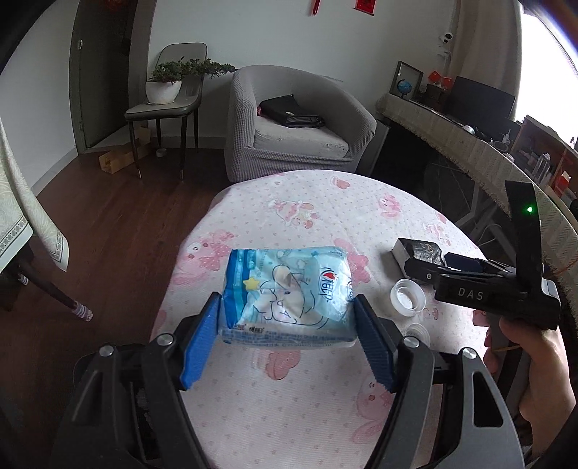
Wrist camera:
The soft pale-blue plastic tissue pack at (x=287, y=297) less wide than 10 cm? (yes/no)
yes

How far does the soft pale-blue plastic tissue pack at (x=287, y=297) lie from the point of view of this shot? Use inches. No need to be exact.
4 in

